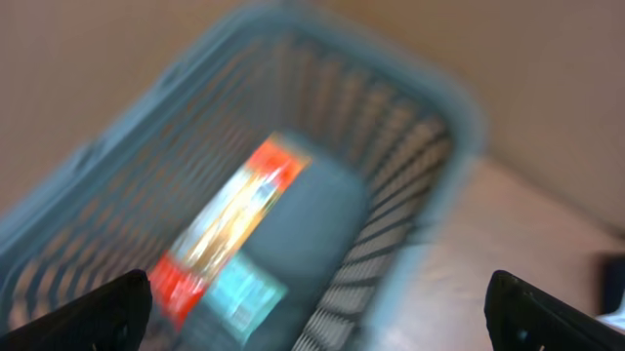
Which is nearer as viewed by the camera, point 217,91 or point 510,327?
point 510,327

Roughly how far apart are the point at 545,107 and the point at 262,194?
466 millimetres

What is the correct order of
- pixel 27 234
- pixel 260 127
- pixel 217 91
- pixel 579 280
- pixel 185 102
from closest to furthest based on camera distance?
pixel 27 234 → pixel 185 102 → pixel 217 91 → pixel 260 127 → pixel 579 280

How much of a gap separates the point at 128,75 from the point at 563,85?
0.637 meters

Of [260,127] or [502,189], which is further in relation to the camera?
[502,189]

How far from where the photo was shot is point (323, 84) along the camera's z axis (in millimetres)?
408

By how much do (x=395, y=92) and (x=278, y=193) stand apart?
268mm

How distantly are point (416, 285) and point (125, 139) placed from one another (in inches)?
18.81

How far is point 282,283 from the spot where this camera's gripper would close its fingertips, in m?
0.415

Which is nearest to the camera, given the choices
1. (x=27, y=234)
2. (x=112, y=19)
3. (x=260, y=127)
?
(x=27, y=234)

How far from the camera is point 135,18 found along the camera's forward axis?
0.438 meters

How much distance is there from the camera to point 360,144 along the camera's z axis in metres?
0.463

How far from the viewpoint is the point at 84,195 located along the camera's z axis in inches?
11.47

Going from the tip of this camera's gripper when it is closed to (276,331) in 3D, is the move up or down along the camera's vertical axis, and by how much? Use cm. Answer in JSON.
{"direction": "down", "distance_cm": 19.2}

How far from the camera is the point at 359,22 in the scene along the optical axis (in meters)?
0.573

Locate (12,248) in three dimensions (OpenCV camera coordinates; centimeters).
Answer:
(-25.7, 6.1, 26.7)

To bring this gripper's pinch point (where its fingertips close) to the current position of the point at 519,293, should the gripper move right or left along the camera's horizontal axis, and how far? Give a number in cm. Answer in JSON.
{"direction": "right", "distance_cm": 5.0}

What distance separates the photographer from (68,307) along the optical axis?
69 millimetres

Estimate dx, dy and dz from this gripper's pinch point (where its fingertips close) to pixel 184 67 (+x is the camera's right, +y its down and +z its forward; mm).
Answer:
(-129, -142, 218)

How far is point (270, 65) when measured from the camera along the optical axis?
1.353ft

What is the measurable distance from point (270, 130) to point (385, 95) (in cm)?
25.2

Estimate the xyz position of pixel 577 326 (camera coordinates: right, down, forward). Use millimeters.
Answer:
(51, 29, 61)

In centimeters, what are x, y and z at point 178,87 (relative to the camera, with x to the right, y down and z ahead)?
(-13.7, -9.0, 31.6)

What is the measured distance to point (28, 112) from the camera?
1.230ft

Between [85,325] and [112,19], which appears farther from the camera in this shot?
[112,19]

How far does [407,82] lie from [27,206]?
0.369 metres

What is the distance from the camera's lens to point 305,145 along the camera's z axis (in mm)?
561
